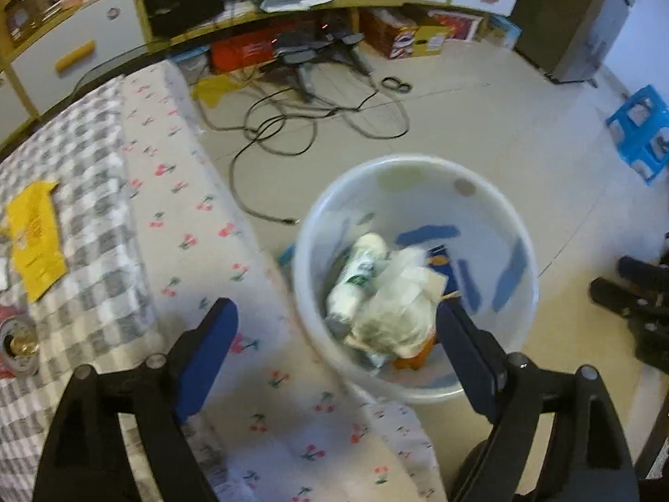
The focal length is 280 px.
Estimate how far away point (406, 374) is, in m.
0.215
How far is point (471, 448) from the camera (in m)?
0.353
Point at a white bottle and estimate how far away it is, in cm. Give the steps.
Position in the image: (369, 251)
Endpoints: (338, 276), (368, 291)
Size in the image = √((368 - 338)² + (291 - 276)²) = 34 px
Actual size ≈ 3.2 cm
Depth = focal length · actual size / size in the image = 280 · 3.2 / 34 = 26.4 cm
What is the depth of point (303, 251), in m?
0.181
